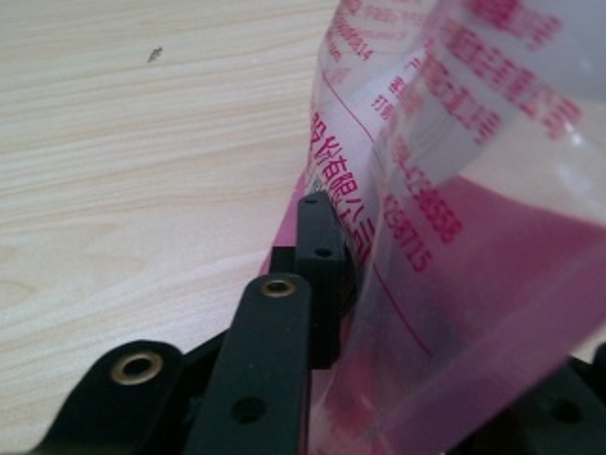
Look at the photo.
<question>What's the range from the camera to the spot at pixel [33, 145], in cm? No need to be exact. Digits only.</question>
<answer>20</answer>
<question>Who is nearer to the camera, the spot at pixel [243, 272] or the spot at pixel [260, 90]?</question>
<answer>spot at pixel [243, 272]</answer>
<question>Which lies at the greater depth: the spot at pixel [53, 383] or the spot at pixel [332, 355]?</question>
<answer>spot at pixel [53, 383]</answer>
